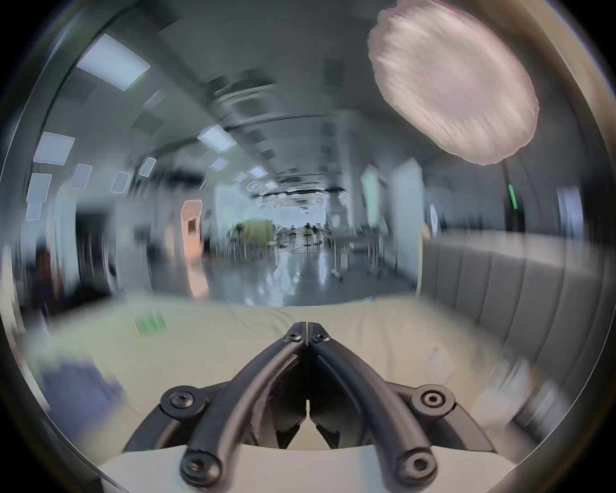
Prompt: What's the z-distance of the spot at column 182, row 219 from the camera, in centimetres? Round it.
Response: 563 cm

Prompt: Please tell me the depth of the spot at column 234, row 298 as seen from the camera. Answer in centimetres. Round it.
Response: 233 cm

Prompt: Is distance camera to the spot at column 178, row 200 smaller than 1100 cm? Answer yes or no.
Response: Yes

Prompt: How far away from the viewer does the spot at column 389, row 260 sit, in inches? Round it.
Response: 146 in

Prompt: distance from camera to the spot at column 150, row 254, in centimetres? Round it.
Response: 534 cm

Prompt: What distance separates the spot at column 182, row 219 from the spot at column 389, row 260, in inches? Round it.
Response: 267 in

